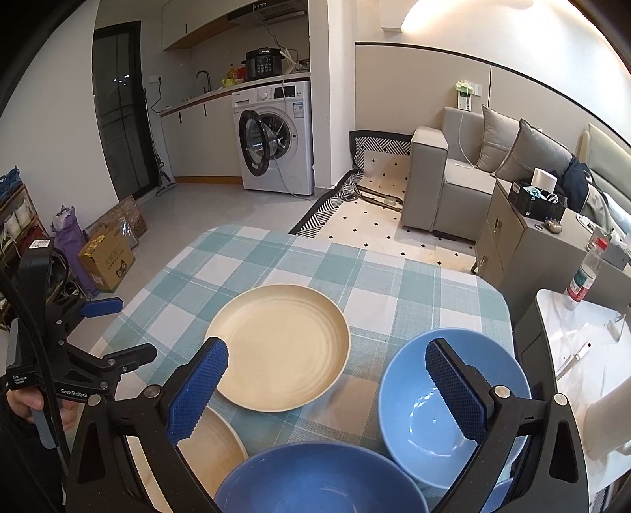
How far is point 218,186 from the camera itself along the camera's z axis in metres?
1.985

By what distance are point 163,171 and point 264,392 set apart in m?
2.745

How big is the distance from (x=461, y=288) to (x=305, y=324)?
0.914ft

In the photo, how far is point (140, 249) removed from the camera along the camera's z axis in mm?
1309

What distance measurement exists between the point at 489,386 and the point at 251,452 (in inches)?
10.16

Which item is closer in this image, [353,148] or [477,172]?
[477,172]

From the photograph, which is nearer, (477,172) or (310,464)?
(310,464)

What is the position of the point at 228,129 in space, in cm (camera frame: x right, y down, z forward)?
(-79.8, -115.9, 159.8)

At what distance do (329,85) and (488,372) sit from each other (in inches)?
60.49

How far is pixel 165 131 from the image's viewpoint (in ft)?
5.875

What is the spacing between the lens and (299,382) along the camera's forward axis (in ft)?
0.895

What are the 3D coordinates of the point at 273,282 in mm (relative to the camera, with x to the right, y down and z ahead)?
(-92, 18, 409)

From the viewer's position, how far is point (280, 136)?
1.408 metres

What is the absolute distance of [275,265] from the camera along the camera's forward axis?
0.443 meters

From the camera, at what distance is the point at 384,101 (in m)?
1.474

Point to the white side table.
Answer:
(568, 339)

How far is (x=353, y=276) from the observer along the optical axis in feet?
1.370
